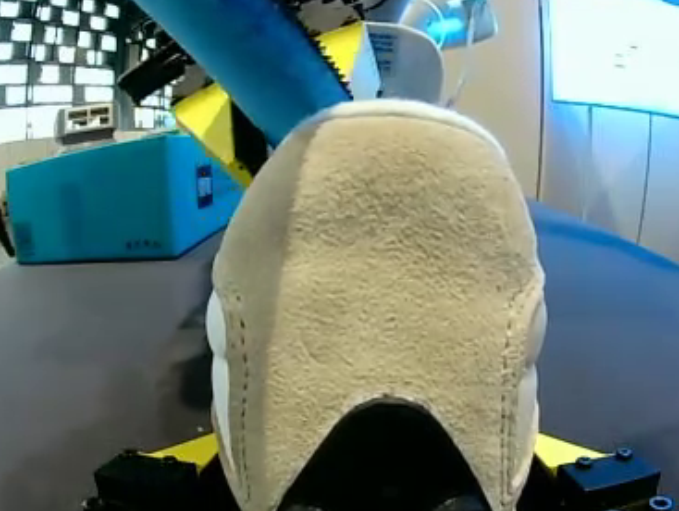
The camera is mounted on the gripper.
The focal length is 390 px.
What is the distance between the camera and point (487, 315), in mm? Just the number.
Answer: 75
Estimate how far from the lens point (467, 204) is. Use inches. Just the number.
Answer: 3.1
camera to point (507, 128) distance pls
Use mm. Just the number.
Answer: 1999
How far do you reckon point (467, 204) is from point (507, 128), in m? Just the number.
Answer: 2.248
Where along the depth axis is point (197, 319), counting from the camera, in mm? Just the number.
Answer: 271
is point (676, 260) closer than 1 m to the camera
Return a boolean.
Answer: false
